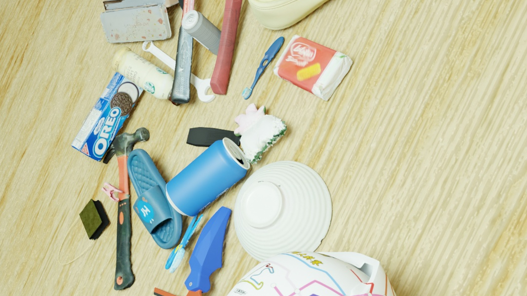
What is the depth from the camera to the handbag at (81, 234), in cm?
102.1
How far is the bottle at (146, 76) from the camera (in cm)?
93.7
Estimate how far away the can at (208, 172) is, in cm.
81.2
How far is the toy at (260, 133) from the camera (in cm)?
79.8
